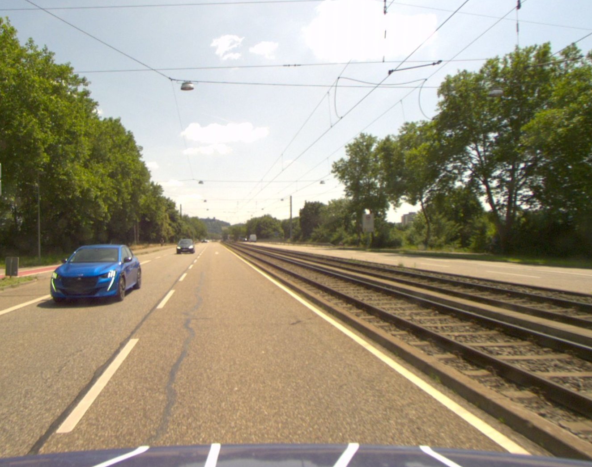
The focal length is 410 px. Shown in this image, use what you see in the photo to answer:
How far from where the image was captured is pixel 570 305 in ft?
36.8

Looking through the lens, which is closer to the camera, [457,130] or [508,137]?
[457,130]

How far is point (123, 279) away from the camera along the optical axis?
9.79 meters

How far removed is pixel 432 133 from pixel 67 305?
41131 millimetres

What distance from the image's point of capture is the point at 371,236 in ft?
224

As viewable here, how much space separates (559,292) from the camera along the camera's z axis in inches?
540

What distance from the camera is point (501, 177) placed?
39453 millimetres

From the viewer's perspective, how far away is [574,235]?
37.8m

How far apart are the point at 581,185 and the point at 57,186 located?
128 ft

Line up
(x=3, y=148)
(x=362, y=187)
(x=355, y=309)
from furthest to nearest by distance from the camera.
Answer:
(x=362, y=187) → (x=3, y=148) → (x=355, y=309)

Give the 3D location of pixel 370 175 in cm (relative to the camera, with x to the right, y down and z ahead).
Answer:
(964, -820, 6192)

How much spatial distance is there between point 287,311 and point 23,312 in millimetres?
6250

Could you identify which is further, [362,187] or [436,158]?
[362,187]

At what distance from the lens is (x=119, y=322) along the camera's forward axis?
775cm

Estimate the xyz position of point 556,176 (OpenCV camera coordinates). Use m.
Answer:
(18.73, -4.23, 35.21)

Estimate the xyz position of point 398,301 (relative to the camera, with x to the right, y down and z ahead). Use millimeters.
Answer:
(2453, 1780, 11287)

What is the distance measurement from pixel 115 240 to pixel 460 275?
1926 inches

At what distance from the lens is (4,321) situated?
24.8 feet

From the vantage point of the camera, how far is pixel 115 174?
39040 mm

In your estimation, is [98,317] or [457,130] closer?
[98,317]

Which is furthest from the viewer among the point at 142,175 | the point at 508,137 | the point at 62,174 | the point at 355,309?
the point at 142,175

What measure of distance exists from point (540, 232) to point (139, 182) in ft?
140

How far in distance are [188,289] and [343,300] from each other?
5139 millimetres
